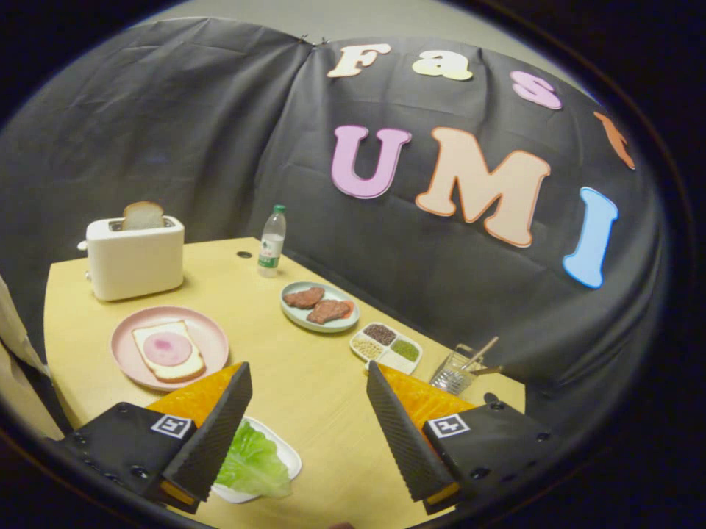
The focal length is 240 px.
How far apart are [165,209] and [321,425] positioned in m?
0.931

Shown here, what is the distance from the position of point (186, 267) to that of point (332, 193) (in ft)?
1.817

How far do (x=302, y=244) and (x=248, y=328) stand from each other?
1.741 ft

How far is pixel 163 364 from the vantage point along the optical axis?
0.243 meters

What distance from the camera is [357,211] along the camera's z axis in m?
0.774

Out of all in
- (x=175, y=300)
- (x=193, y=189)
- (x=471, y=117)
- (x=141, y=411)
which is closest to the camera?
(x=141, y=411)

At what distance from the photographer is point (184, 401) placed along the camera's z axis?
0.072 metres

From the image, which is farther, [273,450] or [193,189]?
[193,189]

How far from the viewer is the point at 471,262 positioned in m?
0.609

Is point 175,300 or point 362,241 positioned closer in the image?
point 175,300

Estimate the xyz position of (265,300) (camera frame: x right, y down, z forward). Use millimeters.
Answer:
(-219, 104, 576)

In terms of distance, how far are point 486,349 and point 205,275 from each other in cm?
71.1

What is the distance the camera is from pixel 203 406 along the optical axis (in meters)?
0.073

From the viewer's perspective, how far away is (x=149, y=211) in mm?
355

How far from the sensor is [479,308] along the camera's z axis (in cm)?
61.0

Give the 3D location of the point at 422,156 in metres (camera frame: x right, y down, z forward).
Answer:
(0.216, -0.365, 0.626)

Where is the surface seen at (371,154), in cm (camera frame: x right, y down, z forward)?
(7.2, -40.8, 70.8)

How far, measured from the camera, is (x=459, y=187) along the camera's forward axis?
1.942ft

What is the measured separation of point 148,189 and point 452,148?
101.5 centimetres

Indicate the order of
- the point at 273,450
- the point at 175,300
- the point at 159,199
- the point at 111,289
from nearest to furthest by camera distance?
the point at 273,450 < the point at 111,289 < the point at 175,300 < the point at 159,199

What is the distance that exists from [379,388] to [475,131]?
0.752 metres

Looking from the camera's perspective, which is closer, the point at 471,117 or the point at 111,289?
the point at 111,289

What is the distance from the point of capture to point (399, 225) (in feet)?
2.317
